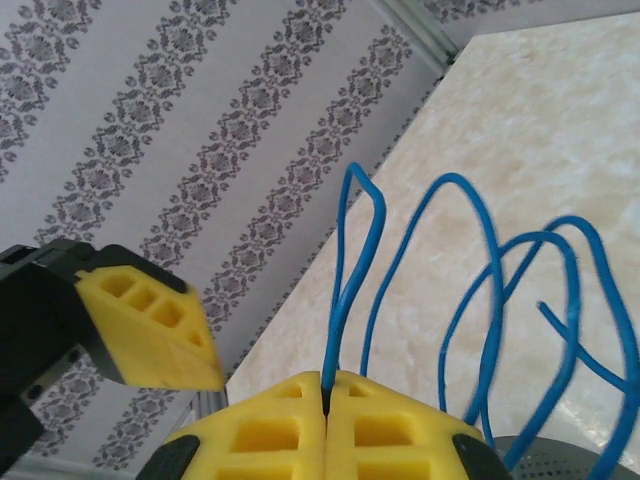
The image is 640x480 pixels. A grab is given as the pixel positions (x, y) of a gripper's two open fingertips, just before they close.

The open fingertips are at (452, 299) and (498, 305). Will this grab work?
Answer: Yes

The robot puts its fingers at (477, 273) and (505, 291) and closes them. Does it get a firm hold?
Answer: No

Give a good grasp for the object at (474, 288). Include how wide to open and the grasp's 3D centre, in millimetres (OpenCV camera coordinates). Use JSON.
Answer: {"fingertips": [[443, 335], [468, 342]], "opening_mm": 29, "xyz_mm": [126, 88, 365]}

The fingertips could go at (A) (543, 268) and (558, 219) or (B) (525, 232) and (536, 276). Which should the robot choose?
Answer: B

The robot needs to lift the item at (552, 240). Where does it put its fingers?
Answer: [[514, 264], [572, 238]]

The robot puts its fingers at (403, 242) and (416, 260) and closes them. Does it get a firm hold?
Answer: Yes

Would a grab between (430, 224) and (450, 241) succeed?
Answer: No

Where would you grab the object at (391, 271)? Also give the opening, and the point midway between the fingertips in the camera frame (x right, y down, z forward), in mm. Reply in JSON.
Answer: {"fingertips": [[402, 230], [420, 266]], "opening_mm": 72, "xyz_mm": [110, 4, 474]}

